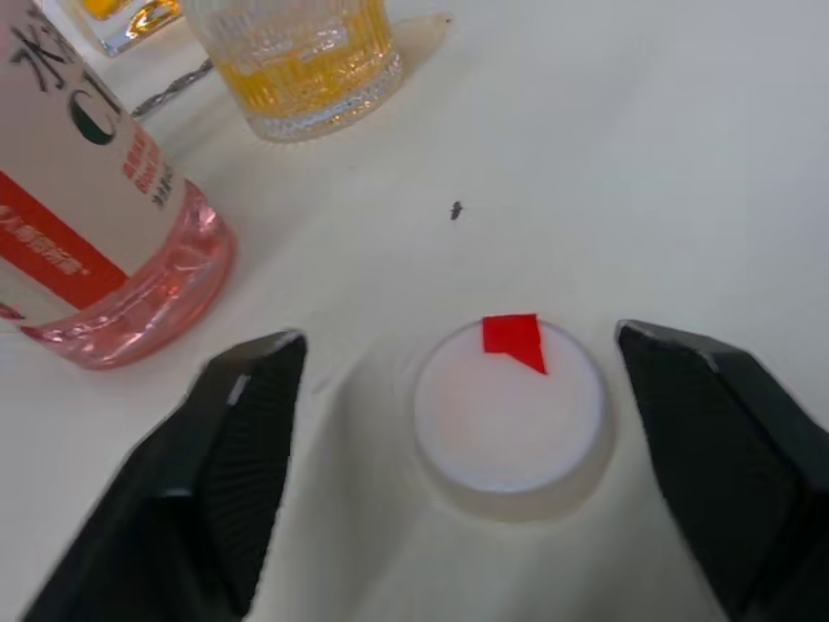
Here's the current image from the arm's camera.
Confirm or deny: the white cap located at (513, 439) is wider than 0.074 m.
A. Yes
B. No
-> B. No
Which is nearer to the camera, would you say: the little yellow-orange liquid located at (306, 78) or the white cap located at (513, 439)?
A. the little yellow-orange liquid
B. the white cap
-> B. the white cap
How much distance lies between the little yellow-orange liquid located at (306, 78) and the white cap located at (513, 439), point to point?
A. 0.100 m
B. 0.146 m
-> B. 0.146 m
